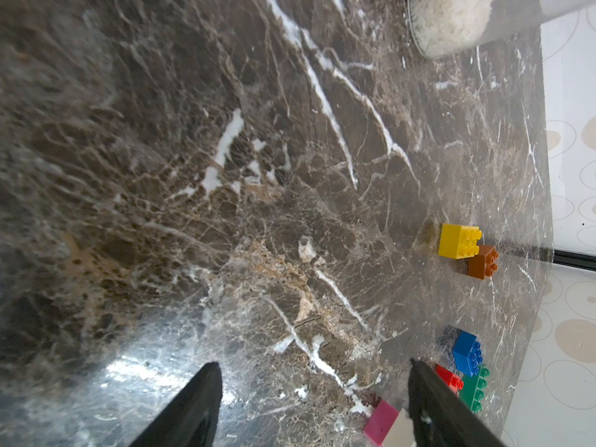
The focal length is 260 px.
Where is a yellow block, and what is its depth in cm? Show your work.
Pixel: (459, 237)
Edge pixels: (458, 258), (462, 225)
Size in the image = √((462 − 458)² + (258 − 225)²) = 33 px
Physical size ≈ 3.2 cm
Distance from the camera = focal length × physical size ÷ size in the image = 260 × 3.2 ÷ 33 = 25.2 cm
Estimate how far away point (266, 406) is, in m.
0.157
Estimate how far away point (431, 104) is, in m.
0.225
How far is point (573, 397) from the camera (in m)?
0.638
